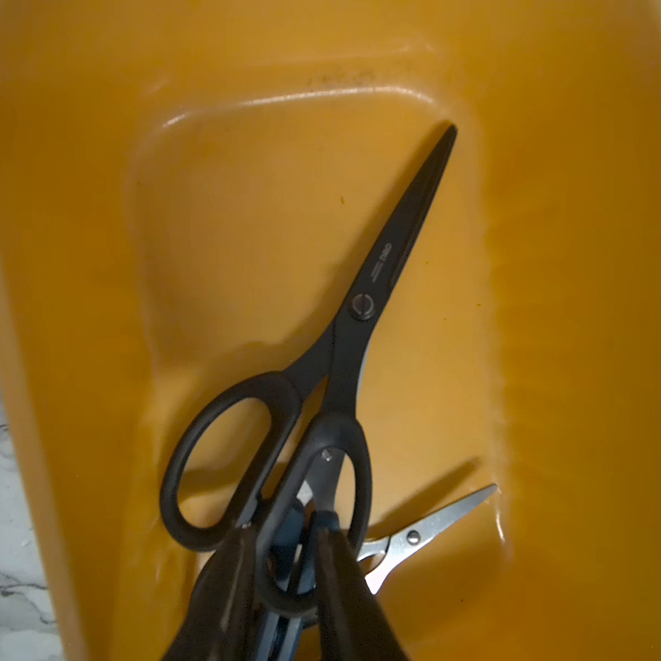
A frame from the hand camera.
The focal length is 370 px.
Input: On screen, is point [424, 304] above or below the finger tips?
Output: above
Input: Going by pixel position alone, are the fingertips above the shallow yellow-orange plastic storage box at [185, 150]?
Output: no
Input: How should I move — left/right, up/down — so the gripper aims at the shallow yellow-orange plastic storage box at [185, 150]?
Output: 3.5 cm to the left / 8.4 cm up
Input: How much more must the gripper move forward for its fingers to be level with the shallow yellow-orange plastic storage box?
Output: 8.4 cm
